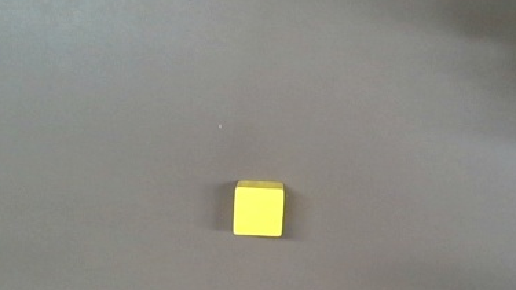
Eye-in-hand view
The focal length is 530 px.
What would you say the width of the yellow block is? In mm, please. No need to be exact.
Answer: 48mm
